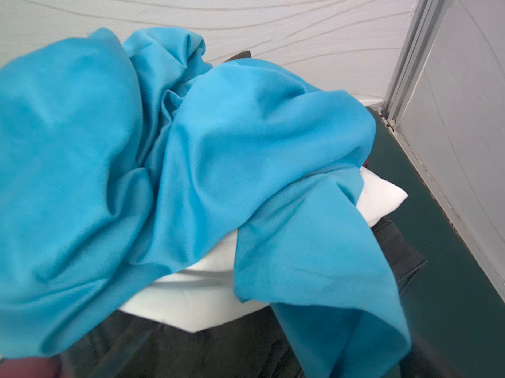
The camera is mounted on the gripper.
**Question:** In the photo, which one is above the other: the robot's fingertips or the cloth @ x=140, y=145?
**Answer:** The cloth @ x=140, y=145.

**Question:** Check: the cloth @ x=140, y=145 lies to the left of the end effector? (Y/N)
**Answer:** Y.

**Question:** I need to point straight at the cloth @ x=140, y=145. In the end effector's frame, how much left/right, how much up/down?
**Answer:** Left by 7.0 centimetres, then up by 5.4 centimetres.

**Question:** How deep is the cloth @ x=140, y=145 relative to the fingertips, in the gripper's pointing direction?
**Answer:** ~8.0 centimetres.

